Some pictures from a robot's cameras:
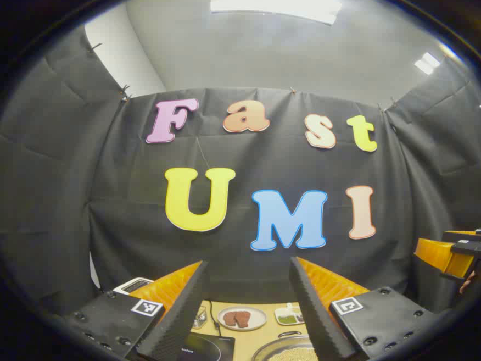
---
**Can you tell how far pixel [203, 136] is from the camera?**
91.6 cm

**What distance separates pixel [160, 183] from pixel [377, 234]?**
118.5 cm

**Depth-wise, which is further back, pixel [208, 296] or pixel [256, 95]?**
pixel [256, 95]

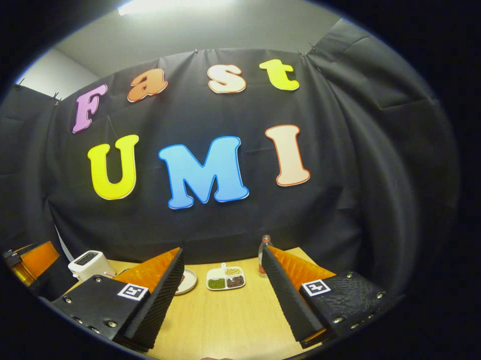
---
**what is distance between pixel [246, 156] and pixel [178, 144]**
29.8 cm

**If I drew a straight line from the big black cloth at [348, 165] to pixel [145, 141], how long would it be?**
99.7 cm

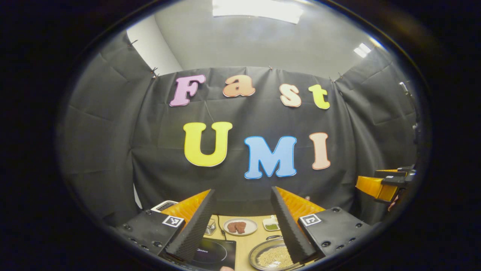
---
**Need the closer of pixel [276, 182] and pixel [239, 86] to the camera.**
pixel [276, 182]

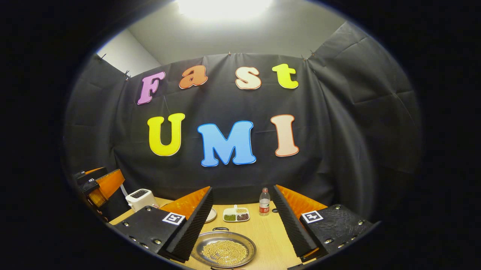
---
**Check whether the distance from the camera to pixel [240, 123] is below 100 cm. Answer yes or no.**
yes

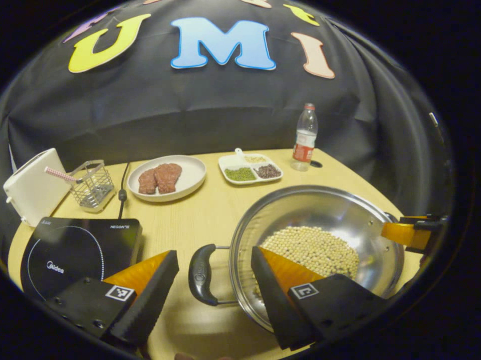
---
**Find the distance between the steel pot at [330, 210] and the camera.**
25.0 cm

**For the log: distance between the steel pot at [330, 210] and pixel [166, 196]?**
31.8 cm

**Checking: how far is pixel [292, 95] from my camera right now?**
50.0 cm

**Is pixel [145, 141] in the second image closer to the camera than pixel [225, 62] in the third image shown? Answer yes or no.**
yes

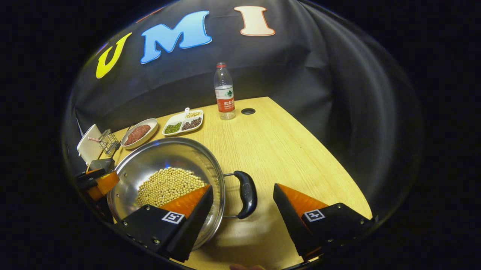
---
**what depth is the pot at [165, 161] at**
24.0 cm

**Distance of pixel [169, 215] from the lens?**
6.3 cm

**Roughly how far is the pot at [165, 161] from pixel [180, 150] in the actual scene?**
5.9 cm

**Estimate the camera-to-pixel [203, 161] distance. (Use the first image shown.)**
85.8 cm

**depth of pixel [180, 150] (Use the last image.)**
23.3 cm

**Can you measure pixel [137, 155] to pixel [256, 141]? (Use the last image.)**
30.5 cm

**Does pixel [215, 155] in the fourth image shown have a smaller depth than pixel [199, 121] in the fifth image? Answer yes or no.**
no

